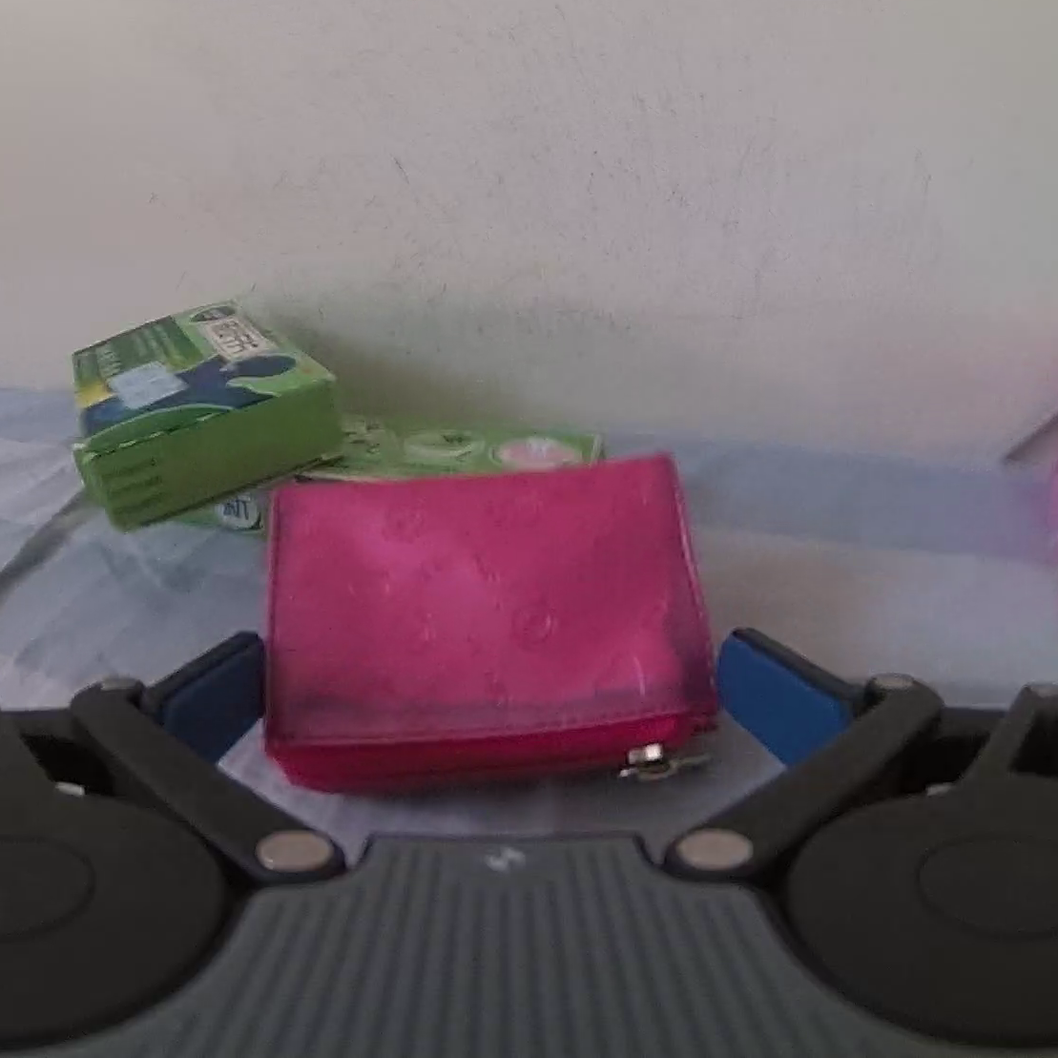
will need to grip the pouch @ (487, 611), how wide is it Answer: 8.6 centimetres.
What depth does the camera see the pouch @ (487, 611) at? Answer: 13.3 centimetres.
